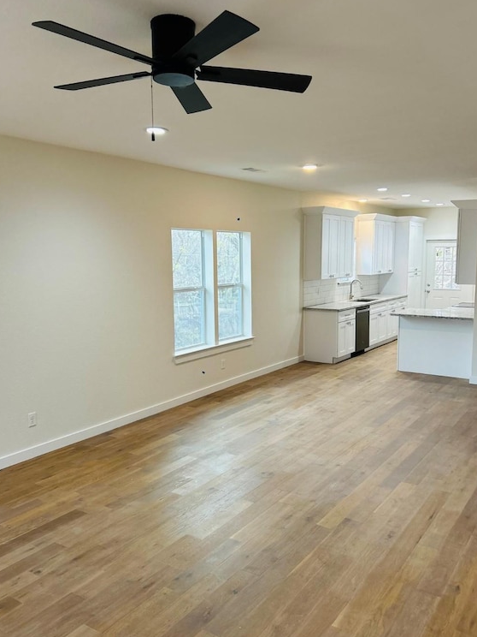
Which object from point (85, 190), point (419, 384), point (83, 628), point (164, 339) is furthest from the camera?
point (419, 384)

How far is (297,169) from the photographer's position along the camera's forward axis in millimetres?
5591

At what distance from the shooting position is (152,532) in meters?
3.11

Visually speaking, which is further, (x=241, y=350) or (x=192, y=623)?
(x=241, y=350)

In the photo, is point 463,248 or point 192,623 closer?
point 192,623

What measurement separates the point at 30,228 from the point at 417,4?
3.32 m

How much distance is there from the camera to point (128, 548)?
2.95 m

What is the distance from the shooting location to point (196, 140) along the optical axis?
164 inches

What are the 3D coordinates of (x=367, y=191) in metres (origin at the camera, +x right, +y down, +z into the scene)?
(1.98, -1.95, 7.71)

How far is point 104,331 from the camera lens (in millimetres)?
4832

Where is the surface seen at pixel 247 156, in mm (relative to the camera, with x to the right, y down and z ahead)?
(87, -1553, 4828)

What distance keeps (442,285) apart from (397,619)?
9694 mm

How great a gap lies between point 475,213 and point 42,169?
527cm

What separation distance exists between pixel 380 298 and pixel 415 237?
1.98 metres

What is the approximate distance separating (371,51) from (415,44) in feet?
0.64

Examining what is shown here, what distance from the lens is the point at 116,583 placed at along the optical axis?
2638 mm

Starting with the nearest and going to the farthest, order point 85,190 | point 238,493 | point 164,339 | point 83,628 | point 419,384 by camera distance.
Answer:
point 83,628
point 238,493
point 85,190
point 164,339
point 419,384

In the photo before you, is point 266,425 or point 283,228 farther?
point 283,228

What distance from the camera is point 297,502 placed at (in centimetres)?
346

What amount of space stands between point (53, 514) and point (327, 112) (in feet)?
10.5

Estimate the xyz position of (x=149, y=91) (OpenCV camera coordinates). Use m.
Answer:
(-0.50, -1.27, 2.83)

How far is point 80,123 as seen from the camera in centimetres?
359

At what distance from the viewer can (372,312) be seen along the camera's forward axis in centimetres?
877
